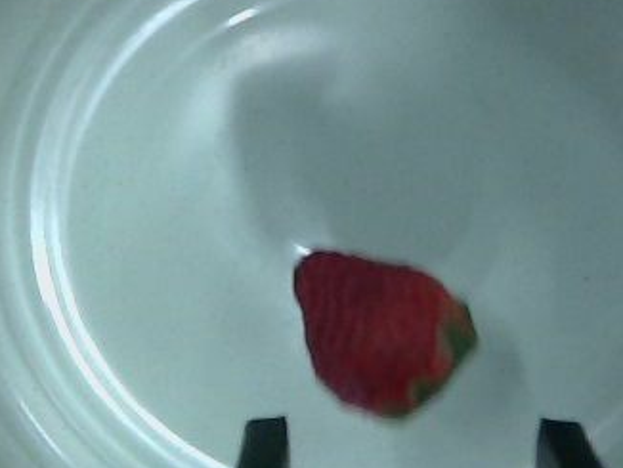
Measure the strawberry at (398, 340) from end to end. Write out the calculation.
Actual size: about 3.5 cm
Opposite edges: (304, 322), (467, 354)
Apparent size = sqrt((467 - 304)^2 + (354 - 322)^2) = 166 px
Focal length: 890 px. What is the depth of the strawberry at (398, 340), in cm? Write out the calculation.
Depth = focal length * actual size / apparent size = 890 * 3.5 / 166 = 18.8 cm
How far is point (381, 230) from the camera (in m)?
0.197
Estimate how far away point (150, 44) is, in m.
0.180
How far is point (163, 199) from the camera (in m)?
0.195
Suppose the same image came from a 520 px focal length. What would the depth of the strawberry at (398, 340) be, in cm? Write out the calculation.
Depth = focal length * actual size / apparent size = 520 * 3.5 / 166 = 11.0 cm
